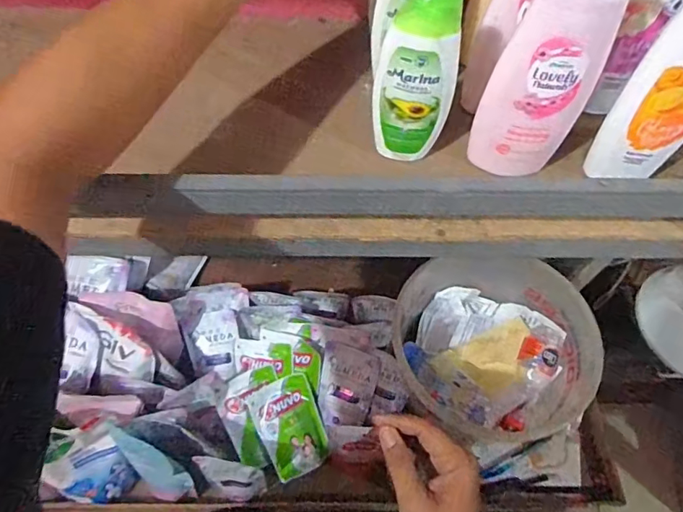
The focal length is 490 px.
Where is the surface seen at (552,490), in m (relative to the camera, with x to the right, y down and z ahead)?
(0.322, 0.358, 0.750)

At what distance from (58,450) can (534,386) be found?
25.16 inches

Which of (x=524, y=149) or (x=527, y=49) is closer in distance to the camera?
(x=527, y=49)

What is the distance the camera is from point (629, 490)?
1.553m

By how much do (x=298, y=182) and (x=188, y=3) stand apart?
0.469ft

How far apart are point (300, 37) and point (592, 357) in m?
0.541

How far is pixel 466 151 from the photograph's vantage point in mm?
485

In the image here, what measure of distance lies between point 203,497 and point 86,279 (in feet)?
1.190

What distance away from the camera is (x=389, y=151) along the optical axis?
470mm

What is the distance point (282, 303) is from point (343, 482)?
0.905 feet

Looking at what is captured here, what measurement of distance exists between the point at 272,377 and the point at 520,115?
0.504 metres

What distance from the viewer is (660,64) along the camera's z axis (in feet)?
1.217

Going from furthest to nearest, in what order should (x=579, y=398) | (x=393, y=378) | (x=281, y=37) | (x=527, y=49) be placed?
1. (x=393, y=378)
2. (x=579, y=398)
3. (x=281, y=37)
4. (x=527, y=49)

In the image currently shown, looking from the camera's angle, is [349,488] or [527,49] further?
[349,488]

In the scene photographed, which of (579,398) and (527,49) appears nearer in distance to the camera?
(527,49)

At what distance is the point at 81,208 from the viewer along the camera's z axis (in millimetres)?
417

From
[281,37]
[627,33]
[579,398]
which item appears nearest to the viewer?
[627,33]

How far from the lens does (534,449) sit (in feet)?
2.482

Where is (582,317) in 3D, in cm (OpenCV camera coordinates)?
(32.2, 8.2, 65.7)

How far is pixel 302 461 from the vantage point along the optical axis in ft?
2.349

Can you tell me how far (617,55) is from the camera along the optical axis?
18.32 inches

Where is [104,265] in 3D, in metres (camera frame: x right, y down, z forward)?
(-0.362, 0.015, 0.751)

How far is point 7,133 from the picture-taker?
0.265 m
